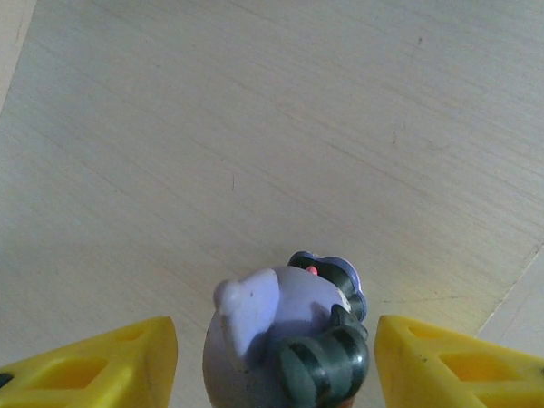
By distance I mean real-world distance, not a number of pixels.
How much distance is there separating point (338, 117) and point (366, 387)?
0.082m

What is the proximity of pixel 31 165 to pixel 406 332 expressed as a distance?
0.520 ft

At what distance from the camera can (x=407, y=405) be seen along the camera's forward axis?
0.074m

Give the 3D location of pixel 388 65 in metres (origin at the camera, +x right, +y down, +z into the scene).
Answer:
(0.033, -0.039, 0.100)

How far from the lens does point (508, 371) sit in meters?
0.065

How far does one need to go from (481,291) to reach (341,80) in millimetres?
71

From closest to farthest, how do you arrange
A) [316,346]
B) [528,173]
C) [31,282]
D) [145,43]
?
[316,346] < [528,173] < [145,43] < [31,282]

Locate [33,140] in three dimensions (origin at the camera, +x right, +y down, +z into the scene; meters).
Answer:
(-0.102, -0.027, 0.150)

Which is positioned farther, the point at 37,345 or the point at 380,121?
the point at 37,345

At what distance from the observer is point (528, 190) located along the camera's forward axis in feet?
0.298

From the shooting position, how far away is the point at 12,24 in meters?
0.239

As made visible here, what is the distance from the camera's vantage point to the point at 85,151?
0.140 meters

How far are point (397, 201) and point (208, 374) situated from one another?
6.7cm

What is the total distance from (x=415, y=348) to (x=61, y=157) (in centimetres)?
14.5

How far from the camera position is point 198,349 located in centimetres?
12.7

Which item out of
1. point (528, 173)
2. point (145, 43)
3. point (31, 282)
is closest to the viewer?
point (528, 173)

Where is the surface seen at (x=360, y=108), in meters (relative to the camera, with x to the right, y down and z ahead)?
(0.026, -0.028, 0.103)

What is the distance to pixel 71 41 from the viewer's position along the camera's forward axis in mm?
140

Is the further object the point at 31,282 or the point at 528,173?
the point at 31,282

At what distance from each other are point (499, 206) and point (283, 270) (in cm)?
5.9

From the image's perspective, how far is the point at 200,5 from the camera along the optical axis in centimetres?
11.9

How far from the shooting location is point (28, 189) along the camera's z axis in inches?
6.01

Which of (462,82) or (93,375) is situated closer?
(93,375)
